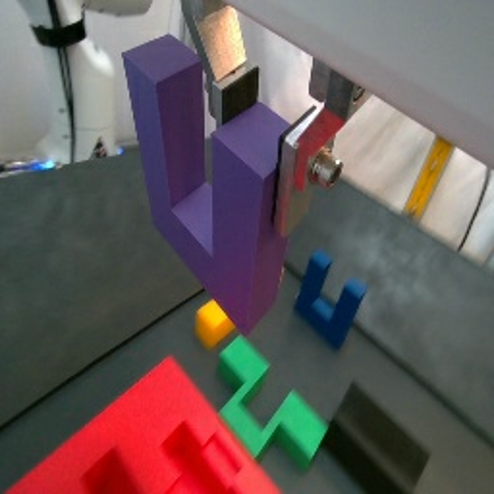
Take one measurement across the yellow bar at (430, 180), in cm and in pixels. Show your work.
True size ≈ 3.7 cm
Edges: (420, 175), (437, 183)
Size in pixels = √((437 - 420)² + (183 - 175)²) = 19 px
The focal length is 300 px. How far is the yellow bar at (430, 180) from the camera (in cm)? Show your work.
Distance = focal length · true size / size in pixels = 300 · 3.7 / 19 = 58.4 cm
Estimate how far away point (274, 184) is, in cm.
12.7
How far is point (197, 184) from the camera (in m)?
0.204
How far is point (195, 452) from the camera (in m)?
0.336
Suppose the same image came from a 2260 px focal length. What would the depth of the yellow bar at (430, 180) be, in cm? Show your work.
Distance = focal length · true size / size in pixels = 2260 · 3.7 / 19 = 440.1 cm
